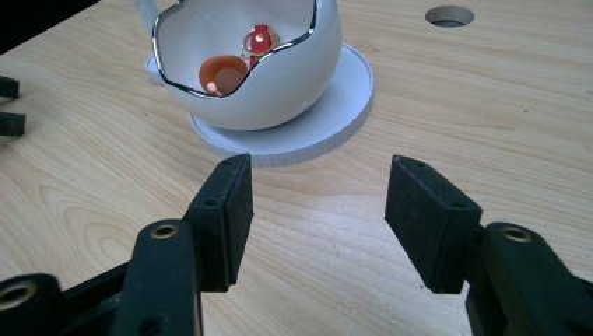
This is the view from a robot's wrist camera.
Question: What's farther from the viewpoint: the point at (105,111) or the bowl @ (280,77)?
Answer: point at (105,111)

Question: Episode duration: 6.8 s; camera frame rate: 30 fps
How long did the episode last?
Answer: 6.8 s

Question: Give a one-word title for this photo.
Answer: Bowl

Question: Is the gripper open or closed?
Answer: It's open

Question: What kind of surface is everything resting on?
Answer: A light wood-grain tabletop

